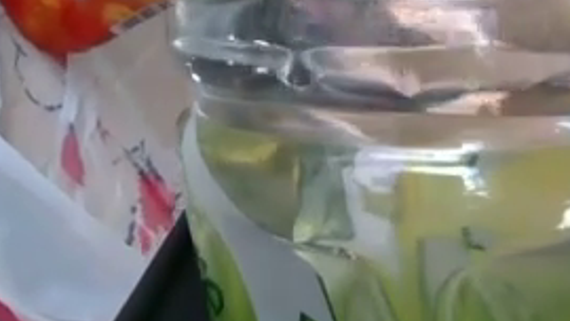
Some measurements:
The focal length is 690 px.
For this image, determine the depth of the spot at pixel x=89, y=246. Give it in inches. Depth: 10.8 in.
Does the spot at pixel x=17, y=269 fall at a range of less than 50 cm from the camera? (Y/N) Y.
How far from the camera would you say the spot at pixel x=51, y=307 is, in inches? I'd say 10.4 in.
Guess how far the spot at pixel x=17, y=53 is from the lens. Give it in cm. That's 34.7 cm.
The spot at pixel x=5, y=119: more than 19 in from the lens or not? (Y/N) N.
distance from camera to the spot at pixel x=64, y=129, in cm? About 35.9 cm from the camera.
